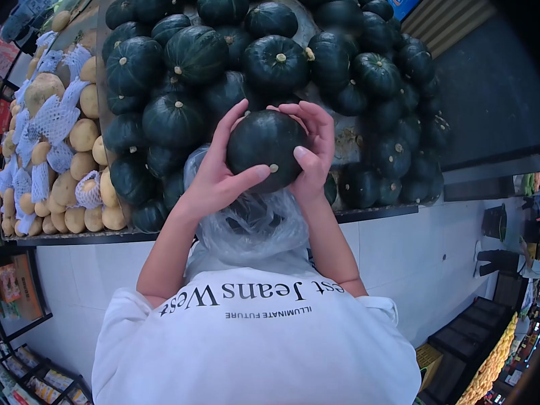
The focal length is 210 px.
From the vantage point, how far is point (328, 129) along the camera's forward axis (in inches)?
8.79

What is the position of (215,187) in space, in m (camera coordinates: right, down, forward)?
(-0.061, -0.017, 0.228)

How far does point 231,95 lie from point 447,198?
249.3 centimetres

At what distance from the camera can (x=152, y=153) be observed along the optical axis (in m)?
0.287

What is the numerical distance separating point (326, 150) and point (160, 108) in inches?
8.51

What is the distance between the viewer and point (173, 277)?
0.923 ft

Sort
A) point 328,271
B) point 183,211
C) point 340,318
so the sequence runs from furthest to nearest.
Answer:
point 328,271 → point 183,211 → point 340,318

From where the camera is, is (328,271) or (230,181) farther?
(328,271)

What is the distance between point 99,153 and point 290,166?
35.2cm

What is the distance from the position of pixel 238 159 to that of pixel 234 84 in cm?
13.4

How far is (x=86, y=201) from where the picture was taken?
0.941 feet

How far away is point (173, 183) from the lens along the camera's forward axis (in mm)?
294

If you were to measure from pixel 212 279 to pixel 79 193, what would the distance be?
327 millimetres

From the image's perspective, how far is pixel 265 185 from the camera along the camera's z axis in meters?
0.243

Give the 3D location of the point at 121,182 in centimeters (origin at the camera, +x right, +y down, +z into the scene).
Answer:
(-24.3, -3.6, 27.7)

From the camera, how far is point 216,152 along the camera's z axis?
22.0cm

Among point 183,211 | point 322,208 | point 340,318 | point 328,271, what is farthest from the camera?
point 328,271

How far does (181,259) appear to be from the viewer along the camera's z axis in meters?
0.289

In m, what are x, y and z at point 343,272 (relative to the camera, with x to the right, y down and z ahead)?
(0.126, 0.116, 0.322)

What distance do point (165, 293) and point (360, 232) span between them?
1465mm

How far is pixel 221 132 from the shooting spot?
21.6cm

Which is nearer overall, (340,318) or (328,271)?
(340,318)
